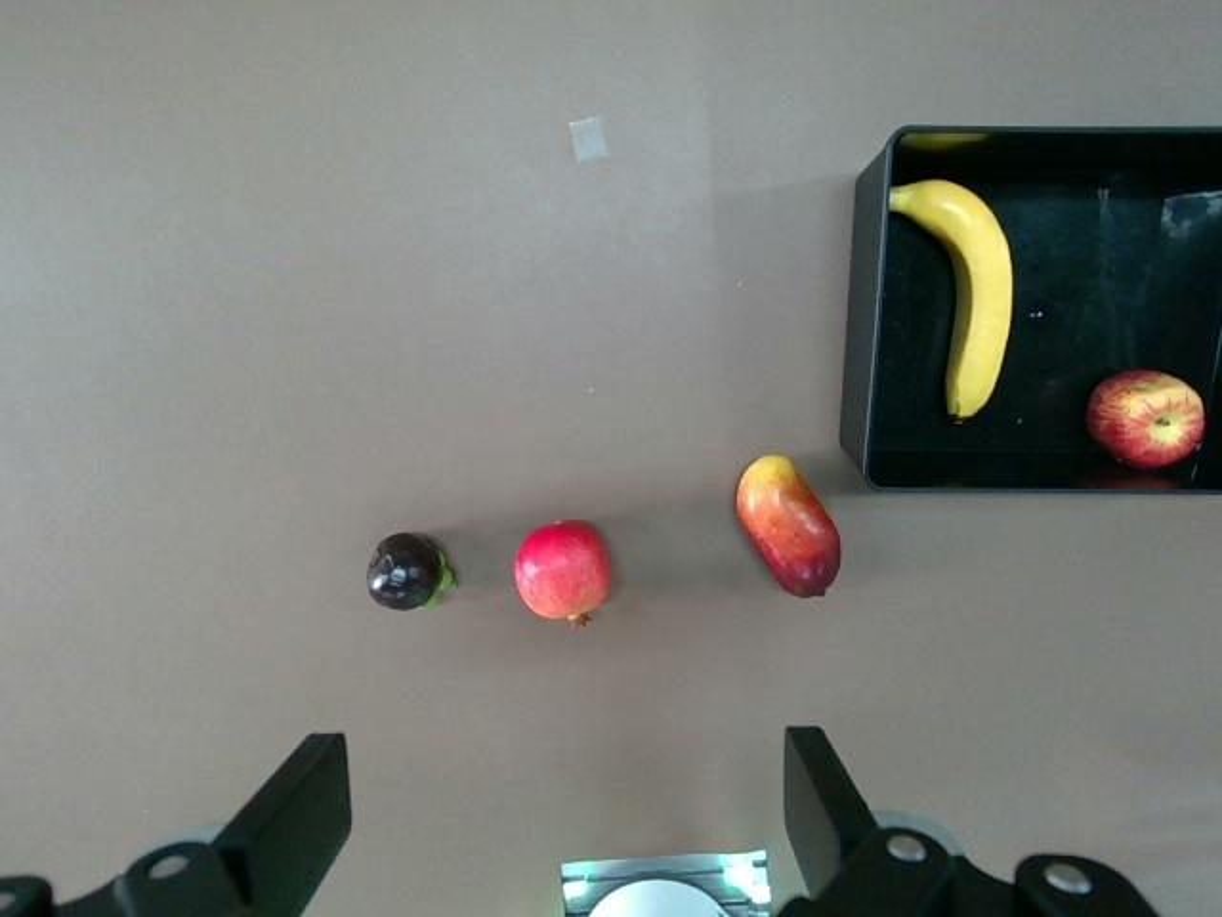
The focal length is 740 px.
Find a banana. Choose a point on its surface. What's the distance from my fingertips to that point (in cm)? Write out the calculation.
Where the fingertips would meet: pixel (570, 746), depth: about 16.4 cm
Banana: pixel (944, 209), depth: about 54.2 cm
Forward = object depth - fingertip depth = 54.2 - 16.4 = 37.8 cm
Right of the fingertips: about 25.2 cm
Down from the fingertips: about -25.2 cm
Distance = sqrt(forward^2 + right^2 + down^2) = sqrt(37.8^2 + 25.2^2 + (-25.2)^2) = 52.0 cm
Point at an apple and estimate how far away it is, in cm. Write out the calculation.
Position in the image: (1142, 411)
Edge pixels: (1145, 369), (1145, 469)
Size in pixels = 469 - 369 = 100 px
Physical size: about 7.6 cm
Distance = focal length * physical size / size in pixels = 740 * 7.6 / 100 = 56.2 cm
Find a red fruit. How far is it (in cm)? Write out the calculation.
Position in the image: (795, 535)
Edge pixels: (752, 464), (826, 587)
Size in pixels = sqrt((826 - 752)^2 + (587 - 464)^2) = 144 px
Physical size: about 11.2 cm
Distance = focal length * physical size / size in pixels = 740 * 11.2 / 144 = 57.6 cm
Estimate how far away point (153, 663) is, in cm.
66.8
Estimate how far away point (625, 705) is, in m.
0.666
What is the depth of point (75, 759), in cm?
69.1
